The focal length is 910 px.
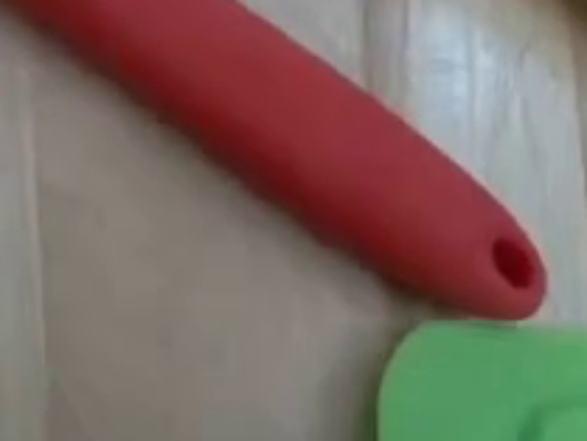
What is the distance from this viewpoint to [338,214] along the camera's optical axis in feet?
0.310

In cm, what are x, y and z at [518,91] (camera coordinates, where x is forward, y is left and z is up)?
(12.7, -3.1, 1.7)

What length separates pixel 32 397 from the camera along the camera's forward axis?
0.077m

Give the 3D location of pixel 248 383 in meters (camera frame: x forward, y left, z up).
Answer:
(0.090, 0.004, -0.016)

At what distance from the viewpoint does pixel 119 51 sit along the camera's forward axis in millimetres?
87

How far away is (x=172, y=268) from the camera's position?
8.9 centimetres

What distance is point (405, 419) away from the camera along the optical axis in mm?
98

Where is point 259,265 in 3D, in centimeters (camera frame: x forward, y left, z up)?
(9.4, 0.3, -0.5)

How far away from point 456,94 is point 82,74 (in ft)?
0.168

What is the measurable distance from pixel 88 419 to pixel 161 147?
1.10 inches

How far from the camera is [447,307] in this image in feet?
0.347

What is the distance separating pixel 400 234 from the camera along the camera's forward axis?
9.6 cm

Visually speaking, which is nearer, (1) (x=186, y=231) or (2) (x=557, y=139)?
(1) (x=186, y=231)

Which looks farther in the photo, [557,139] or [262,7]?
[557,139]

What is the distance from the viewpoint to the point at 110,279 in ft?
0.277

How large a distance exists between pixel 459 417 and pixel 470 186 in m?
0.026

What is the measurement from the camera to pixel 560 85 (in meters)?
0.134
